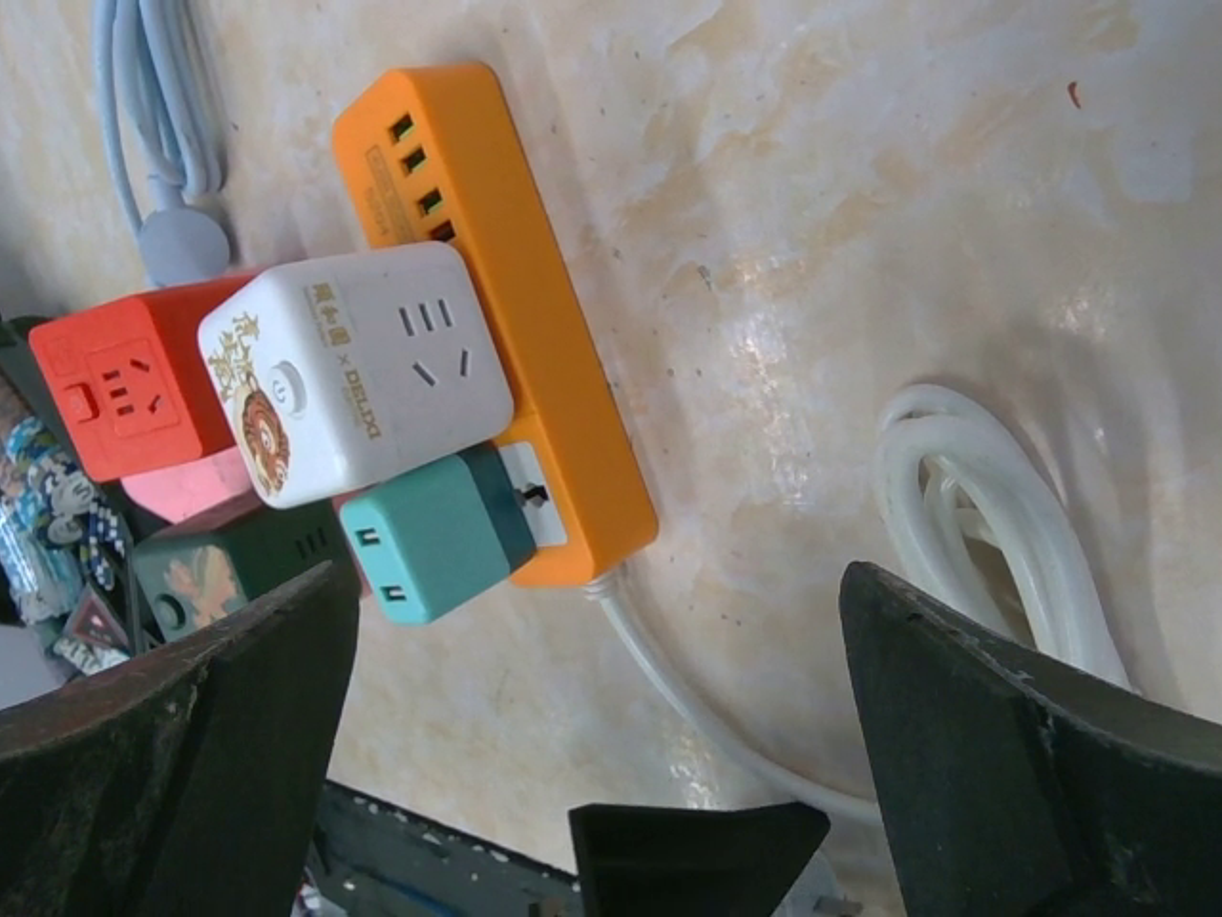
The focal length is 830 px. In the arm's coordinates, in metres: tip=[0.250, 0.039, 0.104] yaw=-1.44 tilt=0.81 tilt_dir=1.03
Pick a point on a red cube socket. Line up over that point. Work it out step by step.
Red cube socket: pixel (119, 352)
Spot straight below the gripper: (834, 434)
Offset right in the image ≈ -0.222 m
Offset up in the image ≈ 0.001 m
Image right, in the arm's axes = (cos(yaw), sin(yaw)) = (cos(-1.44), sin(-1.44)) = (0.130, -0.991)
Image up, in the arm's axes = (-sin(yaw), cos(yaw)) = (0.991, 0.130)
Move = offset right * image right + offset up * image up = -0.222 * (0.130, -0.991) + 0.001 * (0.991, 0.130) = (-0.028, 0.220) m
Target = tip + move = (0.250, 0.039) + (-0.028, 0.220) = (0.222, 0.259) m
Length of the move = sqrt((-0.028)^2 + 0.220^2) = 0.222 m
Lined up before the move (within 0.02 m)? 0.222 >= 0.02, so no
